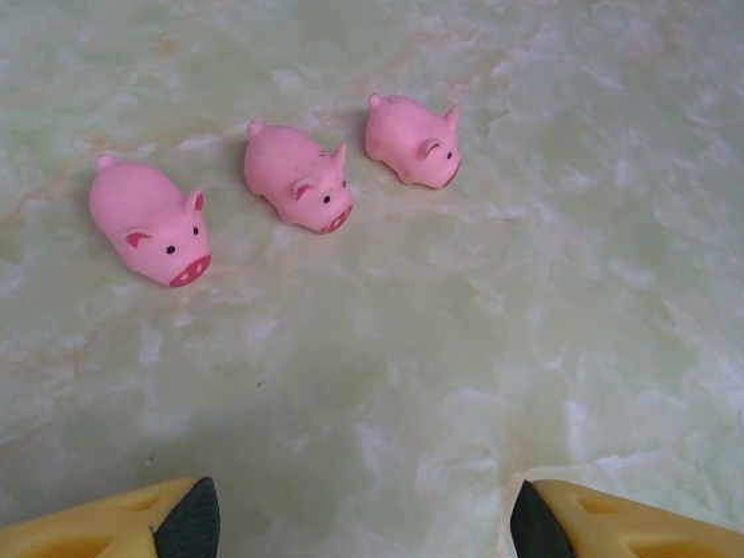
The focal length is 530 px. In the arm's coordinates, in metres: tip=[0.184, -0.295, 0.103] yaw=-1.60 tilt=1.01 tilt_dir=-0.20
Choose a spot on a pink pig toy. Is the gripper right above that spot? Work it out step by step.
Pink pig toy: pixel (152, 224)
Going straight down, the gripper lands at: (296, 519)
Gap right in the image ~ -0.059 m
Gap up in the image ~ 0.086 m
Image right, in the arm's axes = (cos(yaw), sin(yaw)) = (cos(-1.60), sin(-1.60)) = (-0.029, -1.000)
Image up, in the arm's axes = (-sin(yaw), cos(yaw)) = (1.000, -0.029)
Move = gap right * image right + gap up * image up = -0.059 * (-0.029, -1.000) + 0.086 * (1.000, -0.029) = (0.088, 0.057) m
New position = tip + move = (0.184, -0.295) + (0.088, 0.057) = (0.272, -0.238) m
Length of the move = sqrt(0.088**2 + 0.057**2) = 0.105 m
Lined up (within 0.02 m)? 0.105 >= 0.02, so no
